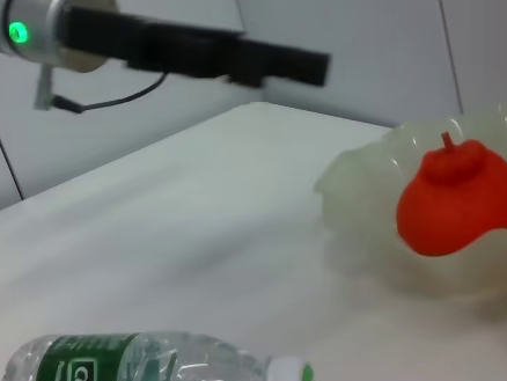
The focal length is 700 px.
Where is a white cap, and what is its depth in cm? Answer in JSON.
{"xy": [291, 378], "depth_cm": 35.4}
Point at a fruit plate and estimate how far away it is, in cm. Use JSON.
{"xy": [360, 187], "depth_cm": 54.2}
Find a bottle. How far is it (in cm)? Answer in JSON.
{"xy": [141, 364], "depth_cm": 37.9}
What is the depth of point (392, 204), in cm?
54.8
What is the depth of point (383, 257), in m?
0.49
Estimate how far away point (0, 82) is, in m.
0.86
